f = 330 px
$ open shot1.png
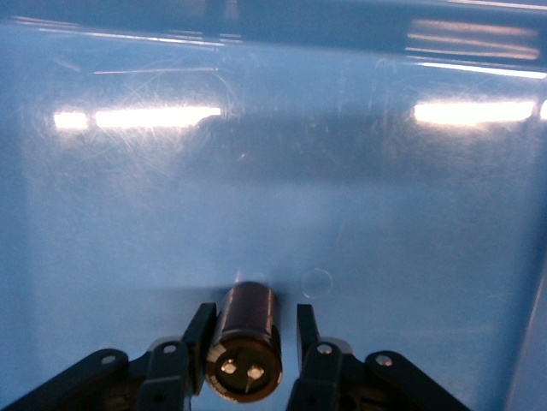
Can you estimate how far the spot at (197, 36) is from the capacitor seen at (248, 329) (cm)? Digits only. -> 12.2
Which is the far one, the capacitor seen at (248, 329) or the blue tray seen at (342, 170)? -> blue tray
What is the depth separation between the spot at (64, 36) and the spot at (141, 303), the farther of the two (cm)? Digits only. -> 2.8
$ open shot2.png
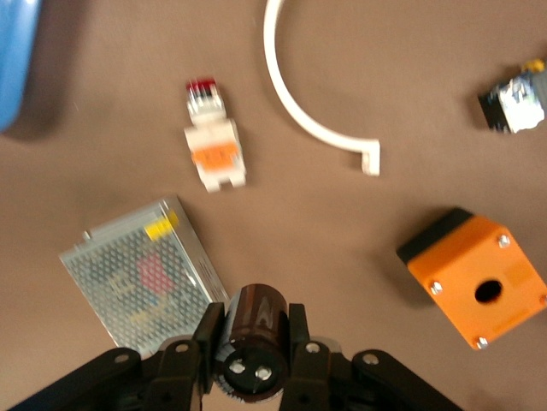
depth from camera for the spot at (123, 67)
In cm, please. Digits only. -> 26.1
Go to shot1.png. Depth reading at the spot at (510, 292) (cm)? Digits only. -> 16.9
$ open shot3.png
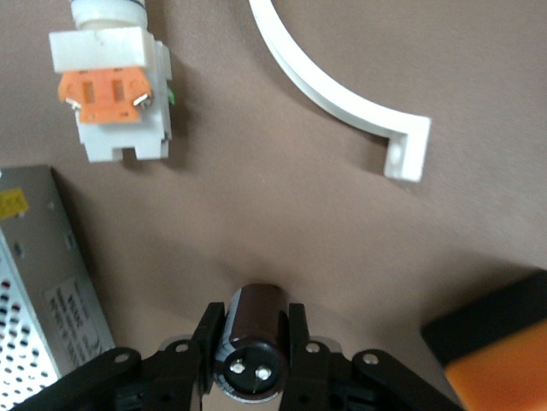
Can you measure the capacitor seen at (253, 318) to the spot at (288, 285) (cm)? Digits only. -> 3.6
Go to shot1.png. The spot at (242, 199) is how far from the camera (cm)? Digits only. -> 15.5
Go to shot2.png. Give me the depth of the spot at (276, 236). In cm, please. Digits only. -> 29.9
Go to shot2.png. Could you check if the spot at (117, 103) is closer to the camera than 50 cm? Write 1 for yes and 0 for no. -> 1
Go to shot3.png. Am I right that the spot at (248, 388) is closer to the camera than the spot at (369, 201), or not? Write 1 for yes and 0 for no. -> 1
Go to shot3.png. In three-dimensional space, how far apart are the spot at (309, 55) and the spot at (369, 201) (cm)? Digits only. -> 7.2
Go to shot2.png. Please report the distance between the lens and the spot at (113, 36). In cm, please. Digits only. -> 25.5
